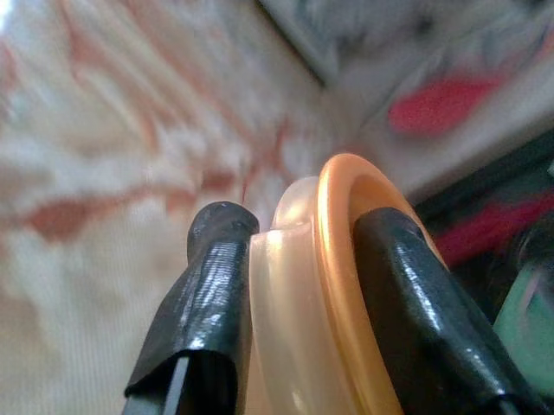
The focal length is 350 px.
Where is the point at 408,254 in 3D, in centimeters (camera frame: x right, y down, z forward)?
(2.6, 1.0, 7.4)

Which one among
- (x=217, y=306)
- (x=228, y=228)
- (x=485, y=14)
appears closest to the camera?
(x=217, y=306)

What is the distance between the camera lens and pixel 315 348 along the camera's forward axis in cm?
7.0

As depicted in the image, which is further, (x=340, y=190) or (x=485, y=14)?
(x=485, y=14)

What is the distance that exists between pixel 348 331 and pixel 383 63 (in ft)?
3.000

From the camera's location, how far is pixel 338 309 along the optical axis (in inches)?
2.77

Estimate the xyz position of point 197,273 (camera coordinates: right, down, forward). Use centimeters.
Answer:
(-1.7, 1.3, 7.1)

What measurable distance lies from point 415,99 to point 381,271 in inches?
33.30

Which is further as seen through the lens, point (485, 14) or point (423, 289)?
point (485, 14)

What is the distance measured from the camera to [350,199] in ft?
0.331

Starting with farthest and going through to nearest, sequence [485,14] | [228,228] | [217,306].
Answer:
[485,14] → [228,228] → [217,306]

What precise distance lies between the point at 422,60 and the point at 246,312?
35.79 inches

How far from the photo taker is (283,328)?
7.2 cm

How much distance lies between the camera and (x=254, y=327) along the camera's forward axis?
7.4 cm

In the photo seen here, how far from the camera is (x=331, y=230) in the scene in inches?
3.18

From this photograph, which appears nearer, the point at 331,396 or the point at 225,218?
the point at 331,396

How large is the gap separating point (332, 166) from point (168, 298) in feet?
0.194

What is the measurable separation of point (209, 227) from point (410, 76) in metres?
0.865

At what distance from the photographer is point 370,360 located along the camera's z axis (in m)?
0.067

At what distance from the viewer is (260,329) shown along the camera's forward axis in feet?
0.240

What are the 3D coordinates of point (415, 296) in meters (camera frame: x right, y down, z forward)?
(0.024, 0.016, 0.065)

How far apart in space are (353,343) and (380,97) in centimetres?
87.9

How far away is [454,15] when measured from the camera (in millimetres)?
810
